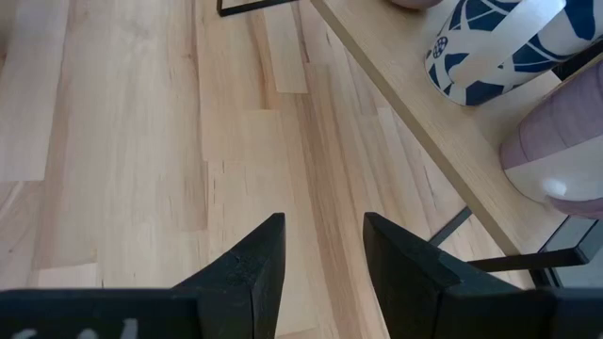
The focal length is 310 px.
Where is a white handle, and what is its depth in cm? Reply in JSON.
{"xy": [493, 53], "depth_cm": 18.6}
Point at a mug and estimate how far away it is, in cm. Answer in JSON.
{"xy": [505, 39], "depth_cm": 16.7}
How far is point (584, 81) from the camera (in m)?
0.17
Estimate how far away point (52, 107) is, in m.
0.30
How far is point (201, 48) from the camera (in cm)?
37.8
